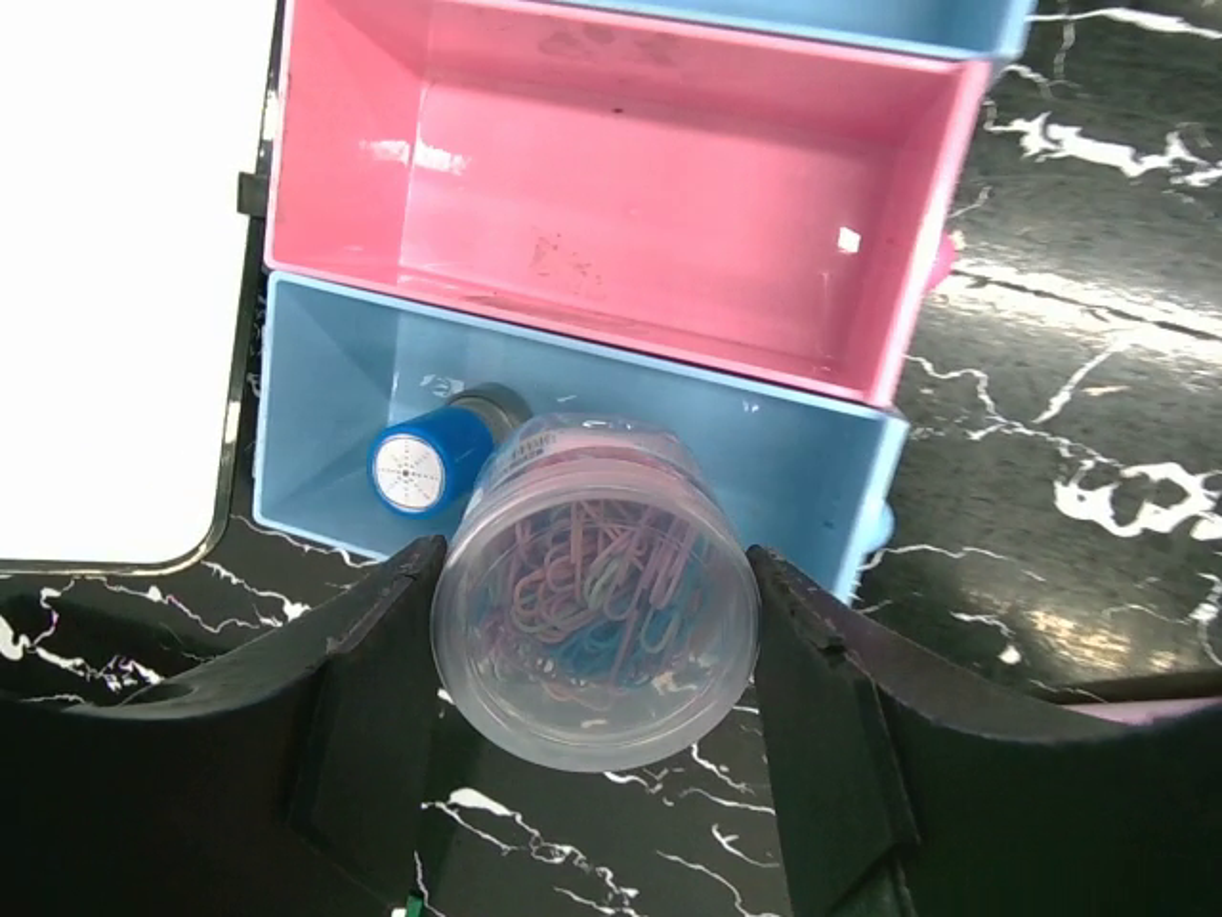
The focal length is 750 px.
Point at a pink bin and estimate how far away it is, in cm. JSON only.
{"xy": [707, 195], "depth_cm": 23.7}
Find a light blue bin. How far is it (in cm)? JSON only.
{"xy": [799, 467], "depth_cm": 24.7}
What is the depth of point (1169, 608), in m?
0.234
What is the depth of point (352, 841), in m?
0.090
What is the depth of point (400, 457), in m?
0.207
